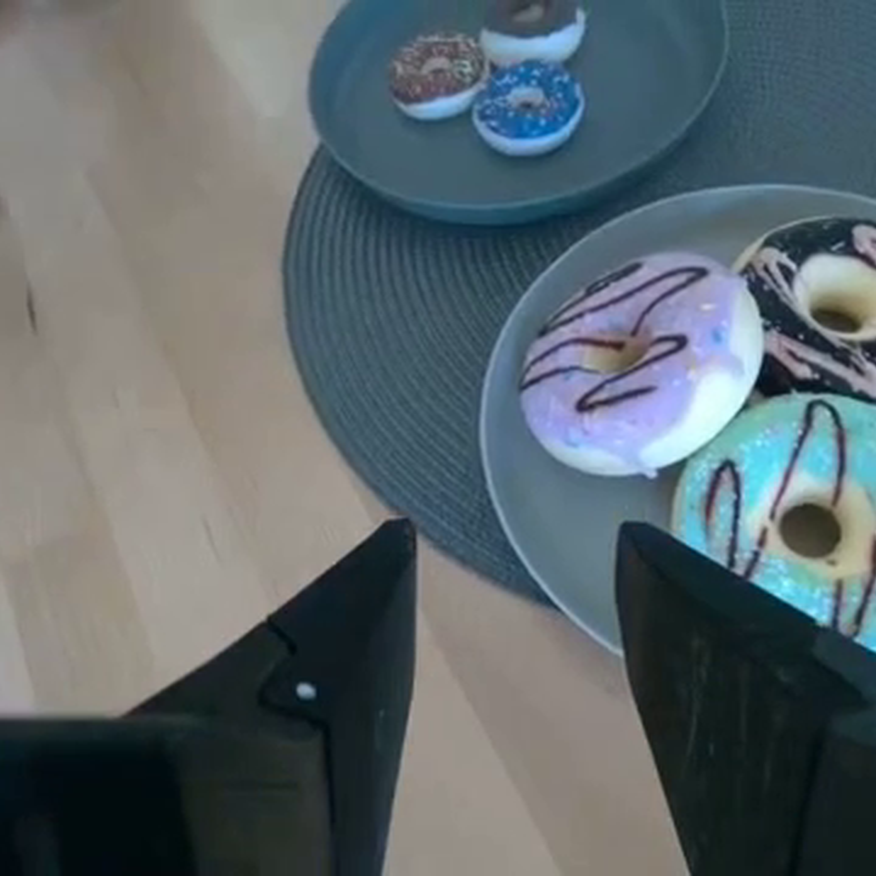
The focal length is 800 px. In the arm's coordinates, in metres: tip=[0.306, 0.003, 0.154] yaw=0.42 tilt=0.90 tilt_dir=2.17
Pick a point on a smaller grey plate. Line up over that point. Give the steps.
Smaller grey plate: at (650, 122)
Where the gripper would land: (599, 751)
Gap right in the picture ≈ 0.047 m
Gap up in the picture ≈ 0.262 m
Picture right, in the arm's axes = (cos(yaw), sin(yaw)) = (cos(0.42), sin(0.42)) = (0.913, 0.408)
Picture up, in the arm's axes = (-sin(yaw), cos(yaw)) = (-0.408, 0.913)
Move = gap right × picture right + gap up × picture up = 0.047 × (0.913, 0.408) + 0.262 × (-0.408, 0.913) = (-0.064, 0.258) m
New position = tip + move = (0.306, 0.003) + (-0.064, 0.258) = (0.242, 0.261) m
Length of the move = √((-0.064)² + 0.258²) = 0.266 m
Lined up before the move (within 0.02 m)? 0.266 ≥ 0.02, so no
